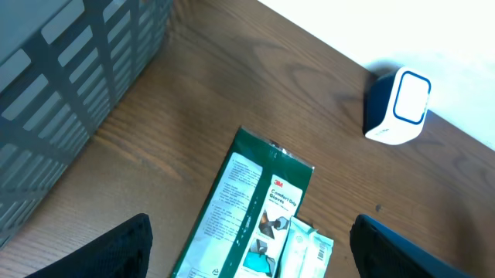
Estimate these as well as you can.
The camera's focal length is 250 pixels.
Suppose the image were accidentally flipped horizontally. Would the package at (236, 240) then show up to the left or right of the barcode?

right

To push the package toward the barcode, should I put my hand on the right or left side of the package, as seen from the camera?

left

